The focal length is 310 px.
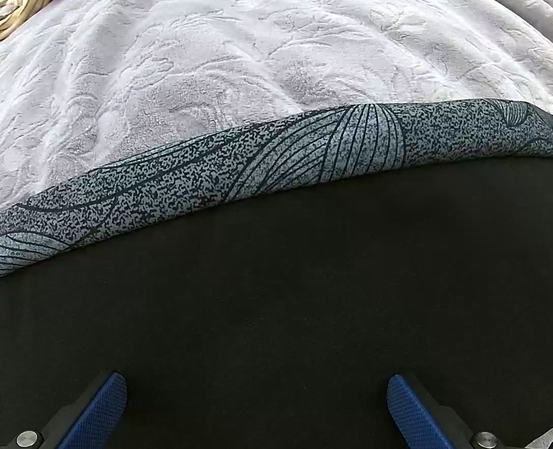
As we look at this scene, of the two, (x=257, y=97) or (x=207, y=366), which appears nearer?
(x=207, y=366)

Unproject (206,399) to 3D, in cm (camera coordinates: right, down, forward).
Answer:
(-2.8, 6.9, 10.8)

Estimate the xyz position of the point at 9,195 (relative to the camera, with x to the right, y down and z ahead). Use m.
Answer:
(-0.195, -0.032, 0.170)

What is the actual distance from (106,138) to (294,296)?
15.1 centimetres

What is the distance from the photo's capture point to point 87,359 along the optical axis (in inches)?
4.59

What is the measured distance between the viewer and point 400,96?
0.561 feet

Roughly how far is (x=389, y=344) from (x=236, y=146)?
0.108m

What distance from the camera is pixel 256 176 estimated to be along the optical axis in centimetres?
14.2

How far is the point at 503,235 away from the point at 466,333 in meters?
0.061

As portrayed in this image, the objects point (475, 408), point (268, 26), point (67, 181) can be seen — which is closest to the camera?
point (475, 408)

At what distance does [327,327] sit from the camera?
119mm

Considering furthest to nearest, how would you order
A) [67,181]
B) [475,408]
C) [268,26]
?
1. [268,26]
2. [67,181]
3. [475,408]

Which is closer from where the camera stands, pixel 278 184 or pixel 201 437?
pixel 201 437

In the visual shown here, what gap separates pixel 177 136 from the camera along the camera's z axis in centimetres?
16.7

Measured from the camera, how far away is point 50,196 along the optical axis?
0.133m

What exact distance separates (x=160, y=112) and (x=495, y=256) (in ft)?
0.669

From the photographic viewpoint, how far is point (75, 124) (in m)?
0.181

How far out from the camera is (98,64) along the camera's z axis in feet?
0.652

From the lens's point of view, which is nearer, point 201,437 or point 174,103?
point 201,437

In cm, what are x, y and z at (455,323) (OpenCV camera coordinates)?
(8.1, 4.1, 11.9)

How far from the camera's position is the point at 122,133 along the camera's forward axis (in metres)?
0.173

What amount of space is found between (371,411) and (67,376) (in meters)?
0.141

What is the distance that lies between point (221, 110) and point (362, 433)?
0.176m
